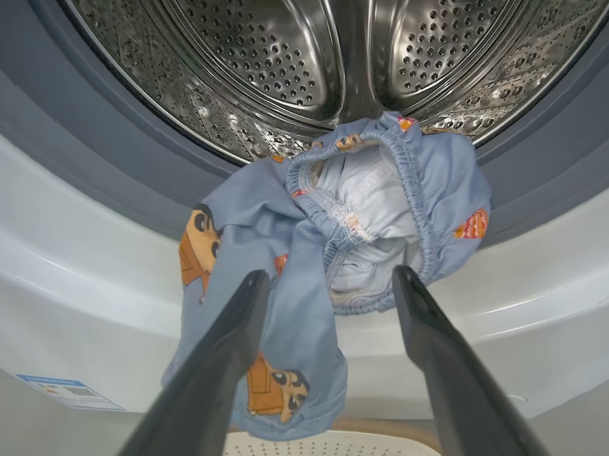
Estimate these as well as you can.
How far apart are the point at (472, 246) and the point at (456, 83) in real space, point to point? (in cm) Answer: 40.7 cm
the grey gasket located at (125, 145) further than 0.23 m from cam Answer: no
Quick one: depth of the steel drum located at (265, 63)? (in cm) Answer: 48.8 cm
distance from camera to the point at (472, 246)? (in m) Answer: 0.149 m
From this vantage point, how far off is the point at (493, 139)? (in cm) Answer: 20.8 cm
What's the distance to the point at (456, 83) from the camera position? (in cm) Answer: 44.9 cm
